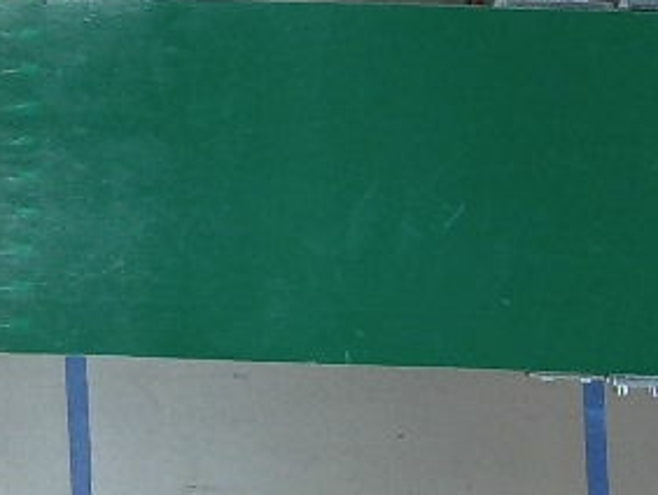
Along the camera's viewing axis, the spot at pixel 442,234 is 44.6 centimeters out.
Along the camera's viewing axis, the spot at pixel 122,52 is 46.0 centimeters out.
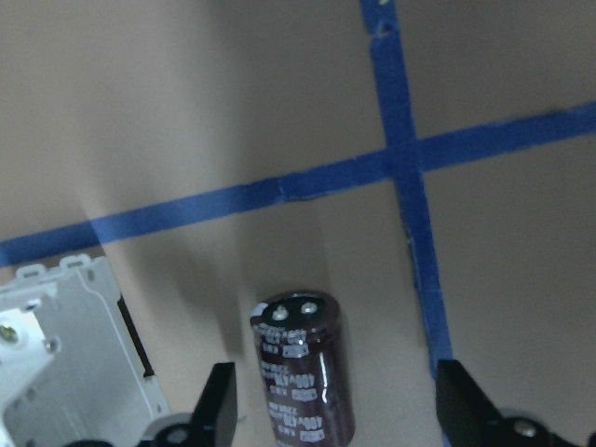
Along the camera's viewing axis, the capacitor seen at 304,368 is 13.4 centimeters out.
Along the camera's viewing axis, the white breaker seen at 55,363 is 12.1 centimeters out.
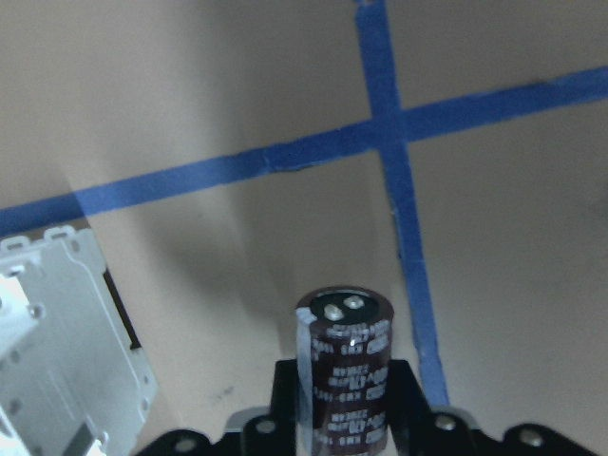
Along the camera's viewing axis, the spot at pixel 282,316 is 17.0 centimeters out.
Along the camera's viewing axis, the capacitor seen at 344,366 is 12.9 centimeters out.
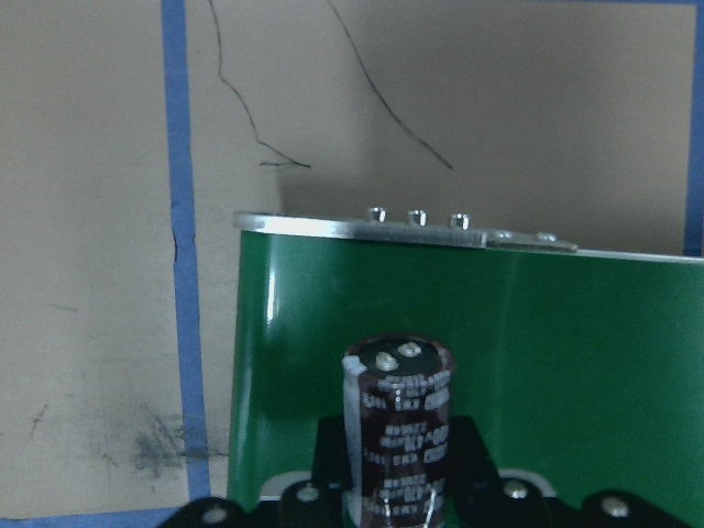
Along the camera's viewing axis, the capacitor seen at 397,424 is 12.9 centimeters out.
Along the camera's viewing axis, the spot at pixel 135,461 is 23.9 centimeters out.
